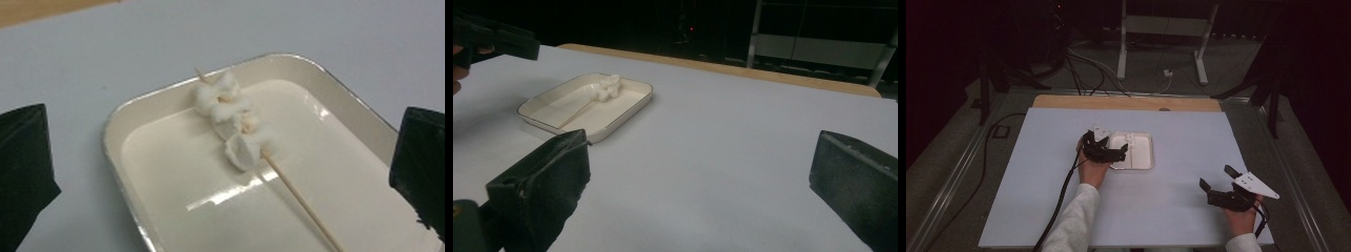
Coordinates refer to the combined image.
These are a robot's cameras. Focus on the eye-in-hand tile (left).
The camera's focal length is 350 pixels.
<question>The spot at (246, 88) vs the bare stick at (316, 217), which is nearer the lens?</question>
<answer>The bare stick at (316, 217).</answer>
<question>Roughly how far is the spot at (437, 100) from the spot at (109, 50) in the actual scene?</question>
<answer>Approx. 23.7 cm.</answer>
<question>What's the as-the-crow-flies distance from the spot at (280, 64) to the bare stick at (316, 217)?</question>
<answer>Approx. 10.6 cm.</answer>
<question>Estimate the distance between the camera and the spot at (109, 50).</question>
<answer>Approx. 24.4 cm.</answer>
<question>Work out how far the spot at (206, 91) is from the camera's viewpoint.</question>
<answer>Approx. 19.9 cm.</answer>
